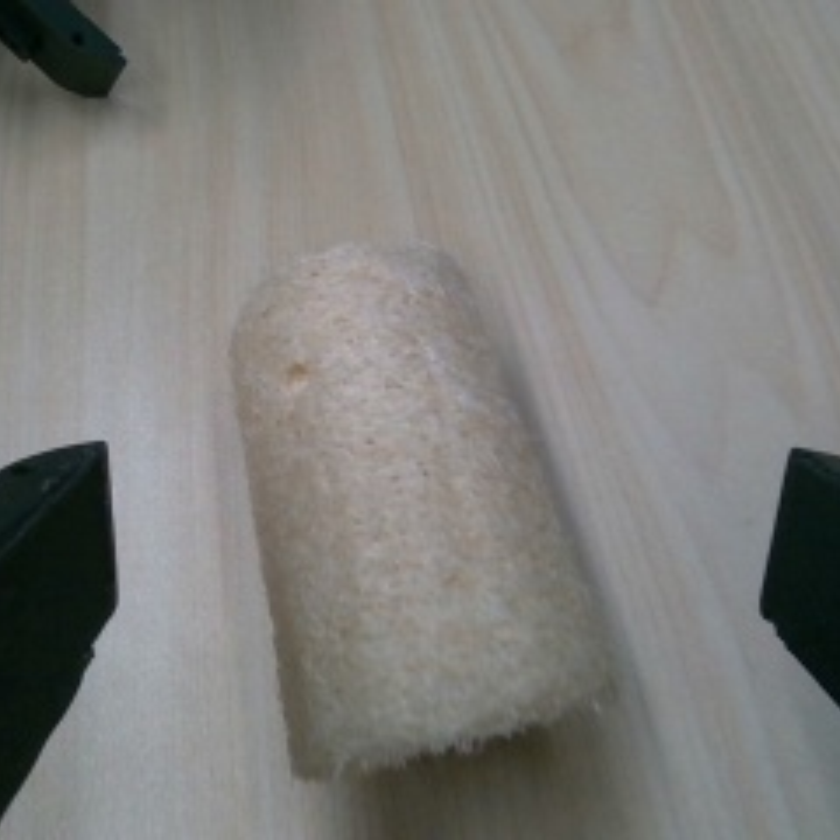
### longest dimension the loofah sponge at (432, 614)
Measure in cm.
7.5 centimeters.

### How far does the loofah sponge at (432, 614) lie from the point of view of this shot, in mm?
99 millimeters.

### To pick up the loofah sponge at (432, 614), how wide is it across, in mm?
46 millimeters.

